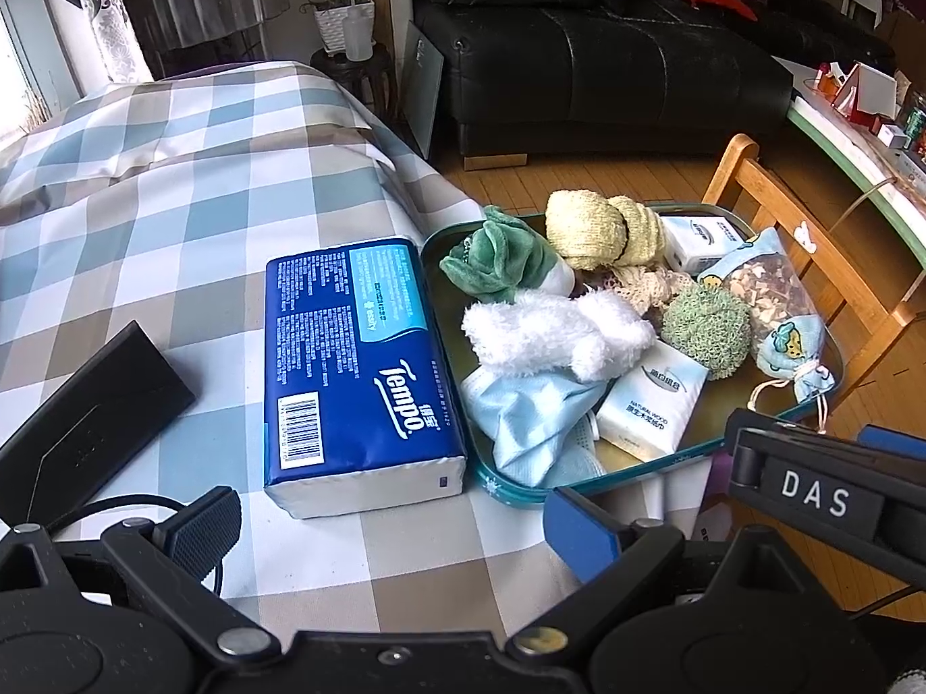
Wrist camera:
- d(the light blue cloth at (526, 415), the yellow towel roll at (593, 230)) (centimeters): 13.0
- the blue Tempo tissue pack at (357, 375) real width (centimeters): 9.1
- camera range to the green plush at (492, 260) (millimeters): 292
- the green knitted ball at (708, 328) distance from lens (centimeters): 26.0
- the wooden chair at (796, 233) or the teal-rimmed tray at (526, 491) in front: teal-rimmed tray
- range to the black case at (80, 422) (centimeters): 26.7
